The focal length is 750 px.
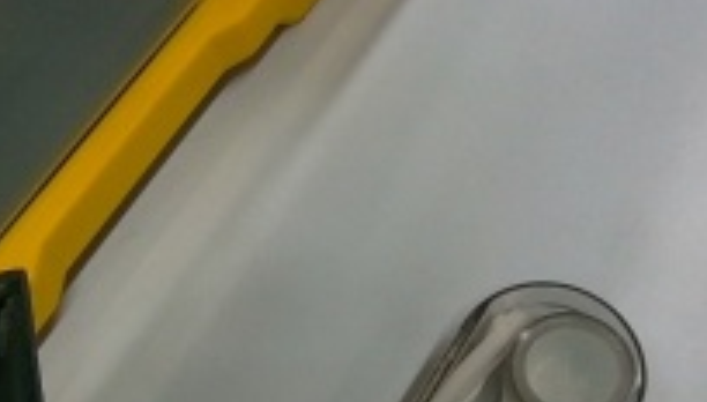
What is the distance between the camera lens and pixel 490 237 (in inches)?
7.76

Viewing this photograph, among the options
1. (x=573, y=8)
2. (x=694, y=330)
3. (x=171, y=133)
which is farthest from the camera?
(x=573, y=8)

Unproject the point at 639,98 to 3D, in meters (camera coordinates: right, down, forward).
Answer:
(0.080, -0.028, 0.216)

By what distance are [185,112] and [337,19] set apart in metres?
0.062

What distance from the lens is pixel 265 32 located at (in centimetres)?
23.1

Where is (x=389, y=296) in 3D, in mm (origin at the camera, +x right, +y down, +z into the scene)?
(9, 24, 191)

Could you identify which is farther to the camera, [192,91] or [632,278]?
[192,91]

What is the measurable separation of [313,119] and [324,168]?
18 mm

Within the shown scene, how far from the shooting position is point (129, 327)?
0.194 metres

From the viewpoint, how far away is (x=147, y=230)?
211 mm

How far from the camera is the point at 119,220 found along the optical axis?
0.703ft

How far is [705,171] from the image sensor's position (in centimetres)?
20.1

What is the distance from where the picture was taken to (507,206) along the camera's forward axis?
0.661ft

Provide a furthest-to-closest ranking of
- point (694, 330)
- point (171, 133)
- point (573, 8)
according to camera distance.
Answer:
1. point (573, 8)
2. point (171, 133)
3. point (694, 330)

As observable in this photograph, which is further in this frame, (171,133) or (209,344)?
(171,133)

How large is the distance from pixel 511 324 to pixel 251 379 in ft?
0.212

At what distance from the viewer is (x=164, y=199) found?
0.216m

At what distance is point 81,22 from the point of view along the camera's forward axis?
0.615ft

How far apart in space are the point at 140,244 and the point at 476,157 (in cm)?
9.7

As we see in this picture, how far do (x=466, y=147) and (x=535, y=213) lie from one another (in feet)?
0.093

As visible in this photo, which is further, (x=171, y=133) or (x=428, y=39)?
(x=428, y=39)

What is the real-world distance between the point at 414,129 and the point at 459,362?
8.0 centimetres

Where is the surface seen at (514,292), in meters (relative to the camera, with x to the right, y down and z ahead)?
(0.036, 0.021, 0.170)
